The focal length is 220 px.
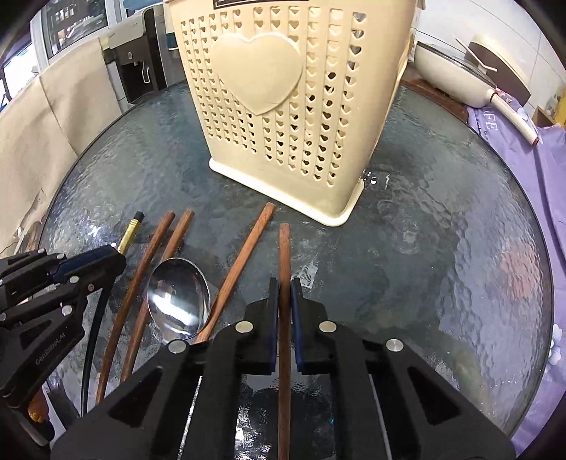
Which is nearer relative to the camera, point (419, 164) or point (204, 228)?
point (204, 228)

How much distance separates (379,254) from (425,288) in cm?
4.5

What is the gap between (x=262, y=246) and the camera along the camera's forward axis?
148 mm

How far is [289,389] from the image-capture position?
0.305 ft

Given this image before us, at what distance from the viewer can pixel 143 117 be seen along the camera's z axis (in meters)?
0.27

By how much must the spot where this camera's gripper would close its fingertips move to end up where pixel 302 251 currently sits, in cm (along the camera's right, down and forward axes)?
(1.2, -2.1, 1.7)

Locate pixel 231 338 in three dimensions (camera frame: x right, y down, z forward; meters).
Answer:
(-0.018, 0.039, 0.068)

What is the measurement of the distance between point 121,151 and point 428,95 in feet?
2.20

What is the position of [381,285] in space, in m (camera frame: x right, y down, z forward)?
(0.066, 0.038, 0.132)

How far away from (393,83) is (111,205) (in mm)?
245

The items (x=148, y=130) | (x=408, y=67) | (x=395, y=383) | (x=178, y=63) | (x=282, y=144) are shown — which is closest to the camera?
(x=395, y=383)

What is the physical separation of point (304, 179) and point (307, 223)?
3.5 cm

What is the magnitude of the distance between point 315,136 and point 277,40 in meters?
0.05

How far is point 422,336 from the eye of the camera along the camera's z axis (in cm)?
11.1

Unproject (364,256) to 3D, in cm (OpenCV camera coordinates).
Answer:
(5.7, 1.9, 14.4)

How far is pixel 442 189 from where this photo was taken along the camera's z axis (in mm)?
185

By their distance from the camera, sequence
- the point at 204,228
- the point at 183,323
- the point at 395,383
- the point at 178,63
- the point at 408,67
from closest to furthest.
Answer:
the point at 395,383
the point at 183,323
the point at 204,228
the point at 408,67
the point at 178,63

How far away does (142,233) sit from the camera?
0.500 ft

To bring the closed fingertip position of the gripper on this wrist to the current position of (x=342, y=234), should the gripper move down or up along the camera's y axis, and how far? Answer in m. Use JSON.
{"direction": "up", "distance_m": 0.032}

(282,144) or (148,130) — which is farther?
(148,130)

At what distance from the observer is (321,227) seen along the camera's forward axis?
15.6 cm

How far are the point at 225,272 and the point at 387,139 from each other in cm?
23.1

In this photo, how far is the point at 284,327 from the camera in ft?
0.36

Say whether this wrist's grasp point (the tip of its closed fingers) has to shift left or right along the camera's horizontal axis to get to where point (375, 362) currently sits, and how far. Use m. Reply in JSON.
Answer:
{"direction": "right", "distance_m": 0.031}

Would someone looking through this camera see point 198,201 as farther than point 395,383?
Yes

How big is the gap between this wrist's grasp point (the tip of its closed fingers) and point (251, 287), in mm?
21

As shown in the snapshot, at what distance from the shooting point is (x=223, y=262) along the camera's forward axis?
0.463 ft
